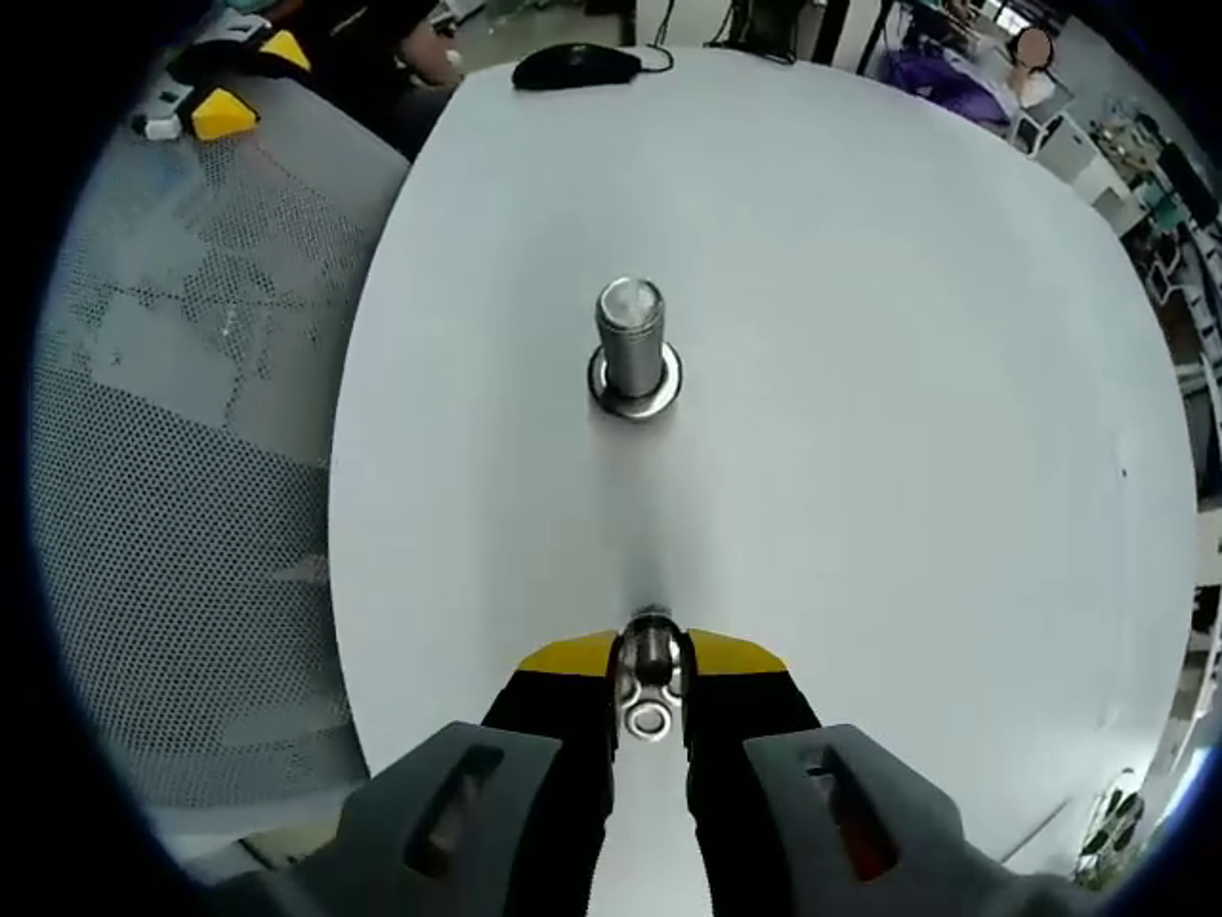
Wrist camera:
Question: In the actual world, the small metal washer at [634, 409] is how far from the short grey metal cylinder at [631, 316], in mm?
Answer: ~51 millimeters

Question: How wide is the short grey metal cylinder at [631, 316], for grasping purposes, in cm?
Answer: I'd estimate 1.8 centimeters.

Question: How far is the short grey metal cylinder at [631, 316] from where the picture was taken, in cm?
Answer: 10.4 centimeters, roughly.

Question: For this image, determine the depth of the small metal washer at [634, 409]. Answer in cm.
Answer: I'd estimate 15.2 centimeters.

